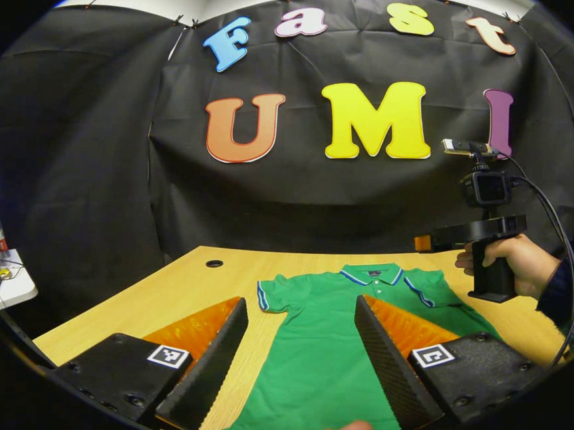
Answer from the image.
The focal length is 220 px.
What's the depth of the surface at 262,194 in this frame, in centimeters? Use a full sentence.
Seen from the camera, the surface at 262,194 lies at a depth of 65.3 cm.

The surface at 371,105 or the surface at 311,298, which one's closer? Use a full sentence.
Checking the surface at 311,298 against the surface at 371,105, the one with less depth is the surface at 311,298.

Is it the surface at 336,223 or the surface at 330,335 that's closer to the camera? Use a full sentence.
Between the surface at 330,335 and the surface at 336,223, the nearer to the camera turns out to be the surface at 330,335.

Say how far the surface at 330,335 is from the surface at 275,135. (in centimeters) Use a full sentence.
Taking depth into account, the surface at 330,335 and the surface at 275,135 are 60.7 cm apart.

